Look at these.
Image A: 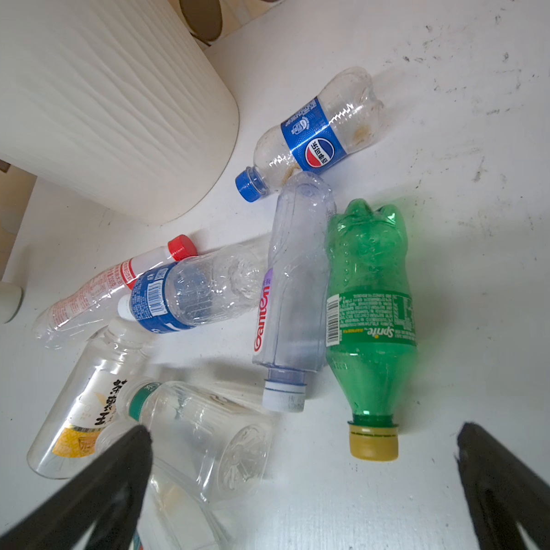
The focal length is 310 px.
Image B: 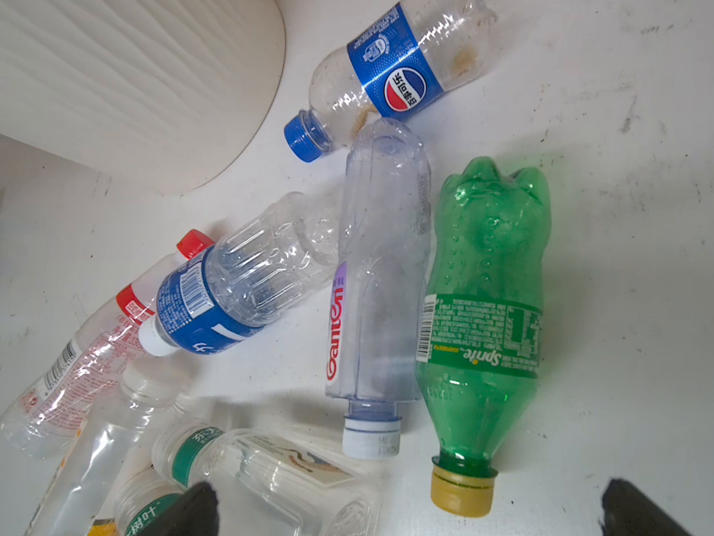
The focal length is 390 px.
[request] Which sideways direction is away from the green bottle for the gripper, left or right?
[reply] left
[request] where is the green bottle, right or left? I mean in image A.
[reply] right
